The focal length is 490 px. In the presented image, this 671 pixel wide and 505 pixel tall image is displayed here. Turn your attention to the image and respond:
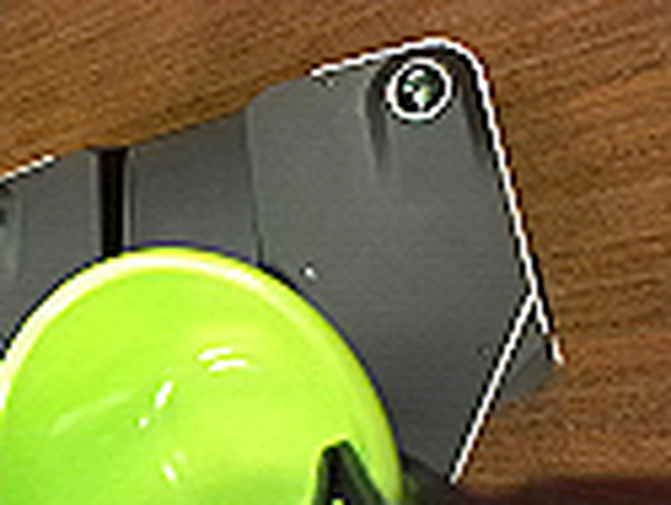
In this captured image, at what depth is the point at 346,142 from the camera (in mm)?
456

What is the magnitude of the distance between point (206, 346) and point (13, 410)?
60 millimetres

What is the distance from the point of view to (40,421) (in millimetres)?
142

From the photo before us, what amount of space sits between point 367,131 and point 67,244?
1.206 ft

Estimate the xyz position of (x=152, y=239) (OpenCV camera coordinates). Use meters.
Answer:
(-0.214, -0.016, 0.554)

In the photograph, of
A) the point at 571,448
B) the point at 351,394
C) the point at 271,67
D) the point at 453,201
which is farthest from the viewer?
the point at 271,67

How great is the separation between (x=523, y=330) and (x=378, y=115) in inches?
8.77

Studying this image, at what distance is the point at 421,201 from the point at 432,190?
13 millimetres

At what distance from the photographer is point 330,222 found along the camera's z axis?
0.449 metres

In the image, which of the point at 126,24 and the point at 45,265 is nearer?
the point at 45,265

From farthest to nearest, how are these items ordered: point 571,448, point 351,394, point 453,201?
point 571,448 → point 453,201 → point 351,394

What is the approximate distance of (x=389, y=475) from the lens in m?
0.116

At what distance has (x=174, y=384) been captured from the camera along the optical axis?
16.3 centimetres

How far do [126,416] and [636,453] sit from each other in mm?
533

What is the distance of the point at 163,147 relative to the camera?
0.581m

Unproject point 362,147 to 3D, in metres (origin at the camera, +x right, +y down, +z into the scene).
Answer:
(0.024, -0.097, 0.451)

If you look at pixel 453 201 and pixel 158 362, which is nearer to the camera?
pixel 158 362

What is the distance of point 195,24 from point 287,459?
2.525 ft

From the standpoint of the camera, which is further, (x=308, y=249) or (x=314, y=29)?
(x=314, y=29)

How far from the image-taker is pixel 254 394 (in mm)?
158

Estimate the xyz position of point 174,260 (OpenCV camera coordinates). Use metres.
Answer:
(-0.047, 0.002, 0.139)

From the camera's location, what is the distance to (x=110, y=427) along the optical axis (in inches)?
6.01

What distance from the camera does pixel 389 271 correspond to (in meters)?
0.428
